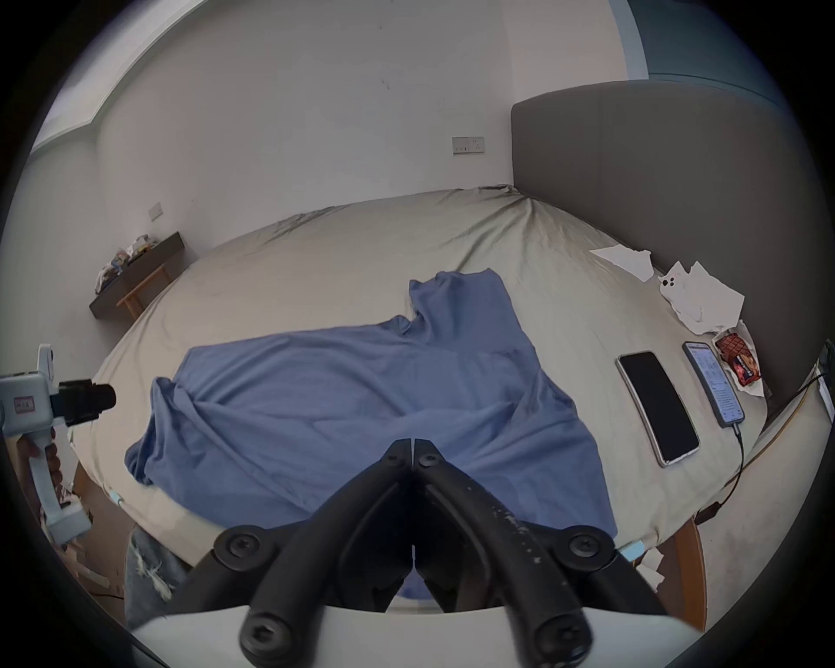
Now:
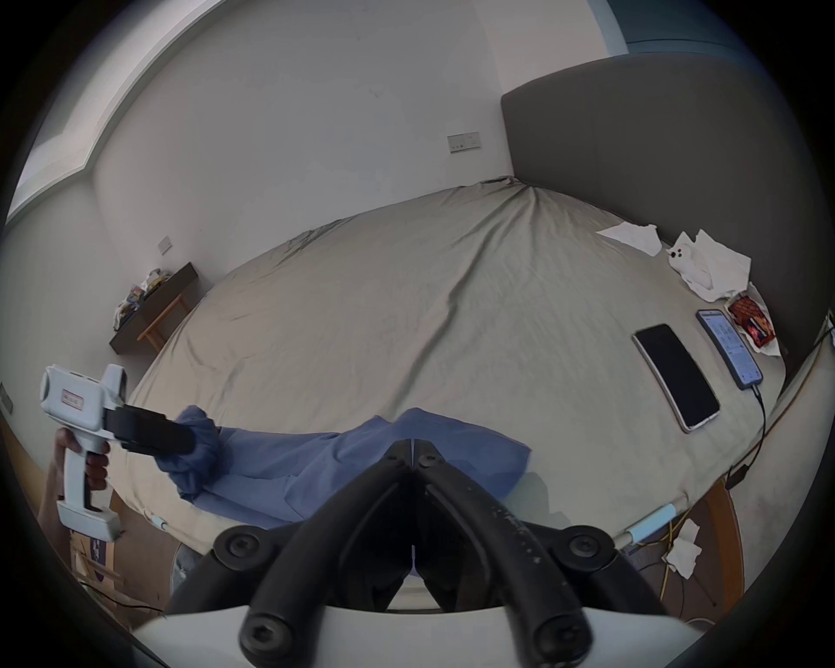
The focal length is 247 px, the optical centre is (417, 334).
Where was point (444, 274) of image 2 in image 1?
[430, 273]
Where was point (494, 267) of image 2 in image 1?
[482, 272]
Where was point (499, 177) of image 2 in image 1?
[498, 184]
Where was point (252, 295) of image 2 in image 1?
[233, 273]
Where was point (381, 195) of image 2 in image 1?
[377, 188]
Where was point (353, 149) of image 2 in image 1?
[357, 137]
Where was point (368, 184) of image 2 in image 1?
[366, 174]
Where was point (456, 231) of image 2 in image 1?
[448, 232]
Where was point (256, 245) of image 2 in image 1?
[245, 223]
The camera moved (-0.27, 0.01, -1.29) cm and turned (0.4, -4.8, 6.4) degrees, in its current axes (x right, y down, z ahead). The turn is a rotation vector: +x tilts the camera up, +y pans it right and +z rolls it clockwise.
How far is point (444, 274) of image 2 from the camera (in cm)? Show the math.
In image 1: (430, 273)
Lens distortion: small
Without the rotation = (430, 273) rotated by (-0.4, 4.8, -6.4) degrees = (444, 272)
Disparity in y = 272 - 274 = -2 px, too small to triangulate
Depth by eye ≈ 48.7 cm
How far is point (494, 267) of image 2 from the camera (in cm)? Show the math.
In image 1: (482, 272)
Lens distortion: small
Without the rotation = (482, 272) rotated by (-0.4, 4.8, -6.4) degrees = (497, 264)
Disparity in x = 497 - 494 = 3 px, too small to triangulate
Depth by eye ≈ 46.2 cm
